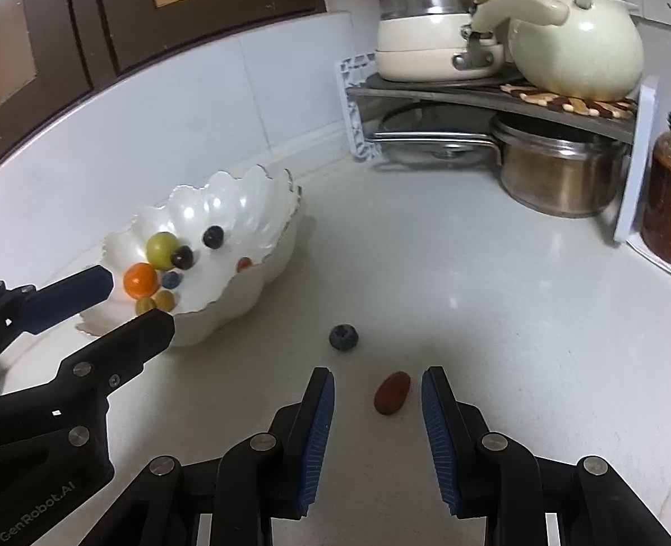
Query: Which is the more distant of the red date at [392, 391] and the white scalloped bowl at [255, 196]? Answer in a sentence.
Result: In this photo, of the red date at [392, 391] and the white scalloped bowl at [255, 196], the more distant one is the white scalloped bowl.
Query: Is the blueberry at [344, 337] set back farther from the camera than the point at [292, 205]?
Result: no
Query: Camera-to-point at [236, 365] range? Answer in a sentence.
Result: From the look of it, the point at [236, 365] is 27.7 cm from the camera.
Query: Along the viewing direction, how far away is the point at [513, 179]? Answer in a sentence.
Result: In this image, the depth of the point at [513, 179] is roughly 35.1 cm.
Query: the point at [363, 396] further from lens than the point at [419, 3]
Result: no
